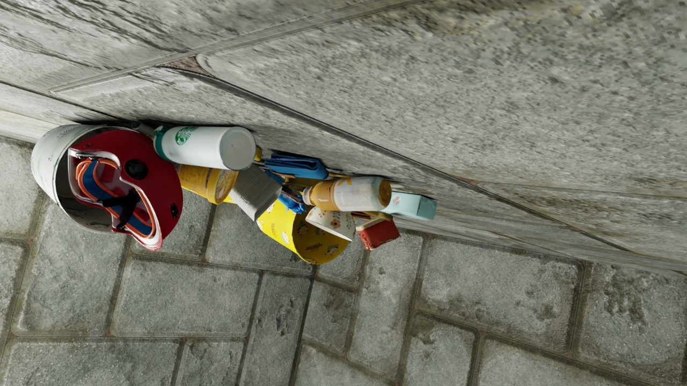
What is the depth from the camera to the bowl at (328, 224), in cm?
107.6
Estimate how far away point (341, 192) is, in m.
0.961
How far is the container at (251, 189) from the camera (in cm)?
111.9
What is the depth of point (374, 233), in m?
1.183
